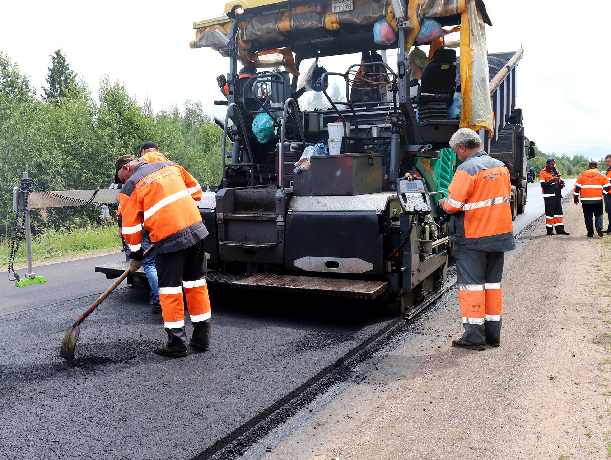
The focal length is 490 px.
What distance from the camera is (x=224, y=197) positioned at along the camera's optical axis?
506 centimetres

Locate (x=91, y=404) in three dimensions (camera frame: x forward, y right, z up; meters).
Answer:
(2.86, -1.24, -1.01)

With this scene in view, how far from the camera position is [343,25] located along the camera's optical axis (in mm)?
5523

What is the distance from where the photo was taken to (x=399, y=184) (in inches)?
167

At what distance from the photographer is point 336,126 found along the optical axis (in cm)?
535

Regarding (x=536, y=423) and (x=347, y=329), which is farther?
(x=347, y=329)

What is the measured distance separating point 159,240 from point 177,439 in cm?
167

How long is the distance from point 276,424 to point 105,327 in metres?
2.35

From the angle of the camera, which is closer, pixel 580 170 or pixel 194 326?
pixel 194 326

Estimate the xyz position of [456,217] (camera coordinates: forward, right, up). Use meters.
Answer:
(4.07, 1.25, 0.10)

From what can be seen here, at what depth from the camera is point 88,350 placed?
3.80m

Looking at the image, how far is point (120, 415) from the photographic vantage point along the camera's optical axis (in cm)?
271

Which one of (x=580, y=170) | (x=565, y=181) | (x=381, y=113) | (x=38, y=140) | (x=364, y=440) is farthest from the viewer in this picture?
(x=580, y=170)

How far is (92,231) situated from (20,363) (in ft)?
31.5

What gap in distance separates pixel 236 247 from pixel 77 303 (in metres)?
1.96

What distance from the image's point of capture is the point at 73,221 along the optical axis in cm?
2483

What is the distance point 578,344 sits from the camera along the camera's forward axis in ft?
12.8

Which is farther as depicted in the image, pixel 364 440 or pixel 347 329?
pixel 347 329

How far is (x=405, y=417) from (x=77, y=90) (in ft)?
118

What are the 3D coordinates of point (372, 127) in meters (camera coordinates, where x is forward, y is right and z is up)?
(5.50, 0.75, 1.14)

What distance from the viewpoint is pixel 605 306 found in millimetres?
4965

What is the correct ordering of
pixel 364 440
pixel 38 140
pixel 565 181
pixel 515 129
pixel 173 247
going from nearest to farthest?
pixel 364 440 → pixel 173 247 → pixel 515 129 → pixel 38 140 → pixel 565 181

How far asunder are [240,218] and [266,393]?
7.63 feet
